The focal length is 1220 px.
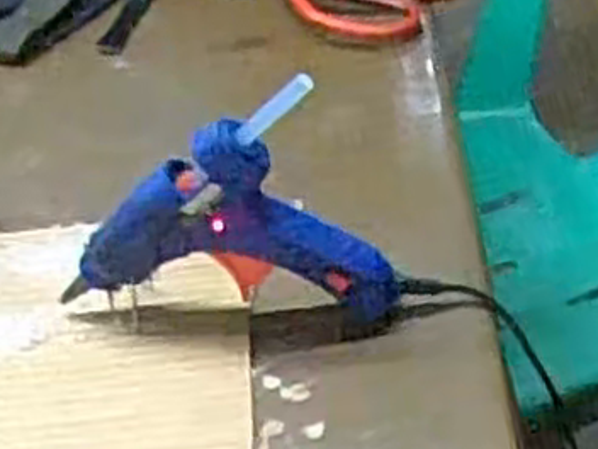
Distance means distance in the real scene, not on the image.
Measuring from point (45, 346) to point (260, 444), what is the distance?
11.8 cm

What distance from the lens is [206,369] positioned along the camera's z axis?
50.8 cm

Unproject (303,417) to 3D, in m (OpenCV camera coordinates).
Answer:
(0.002, 0.074, 0.481)

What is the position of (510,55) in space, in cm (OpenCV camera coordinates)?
(19.5, -15.5, 111.8)

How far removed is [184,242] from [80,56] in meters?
0.29

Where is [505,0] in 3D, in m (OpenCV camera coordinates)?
(0.186, -0.201, 1.093)

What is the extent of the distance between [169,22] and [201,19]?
22 mm

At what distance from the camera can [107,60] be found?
0.76 m

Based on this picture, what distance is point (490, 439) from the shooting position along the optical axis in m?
0.46

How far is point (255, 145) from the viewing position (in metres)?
0.48

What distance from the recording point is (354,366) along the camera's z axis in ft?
1.65

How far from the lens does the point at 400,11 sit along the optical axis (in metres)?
0.73

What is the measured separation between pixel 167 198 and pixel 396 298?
0.344 ft

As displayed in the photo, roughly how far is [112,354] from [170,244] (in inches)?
2.25

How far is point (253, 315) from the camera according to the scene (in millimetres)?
531

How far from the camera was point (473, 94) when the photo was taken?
3.671 ft

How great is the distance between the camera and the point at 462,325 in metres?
0.51
